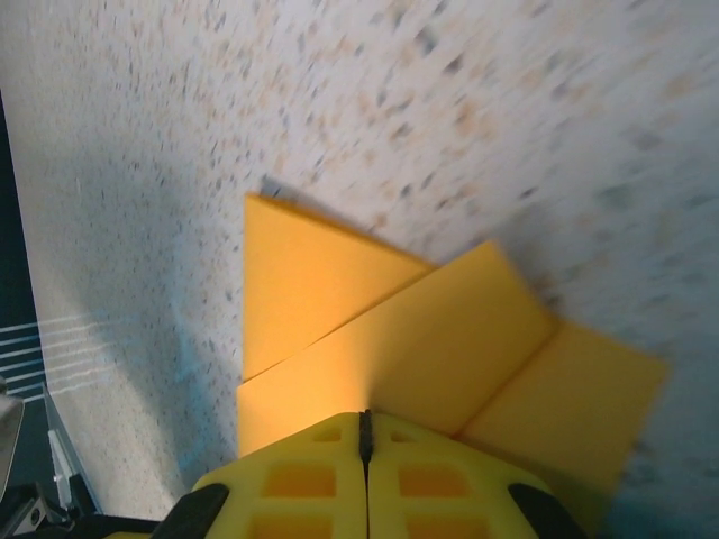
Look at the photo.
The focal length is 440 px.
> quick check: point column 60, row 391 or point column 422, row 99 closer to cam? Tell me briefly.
Point column 422, row 99 is closer to the camera.
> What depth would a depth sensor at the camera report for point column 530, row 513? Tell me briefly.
2.2 in.
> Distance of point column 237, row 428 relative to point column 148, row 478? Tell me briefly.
roughly 5.9 in
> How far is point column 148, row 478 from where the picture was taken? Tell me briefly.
Depth: 10.1 in.
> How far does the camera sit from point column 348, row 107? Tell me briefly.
3.5 in from the camera.
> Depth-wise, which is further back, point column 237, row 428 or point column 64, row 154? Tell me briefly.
Point column 64, row 154 is further away.
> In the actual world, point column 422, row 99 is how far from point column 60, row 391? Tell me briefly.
Around 22.7 in.
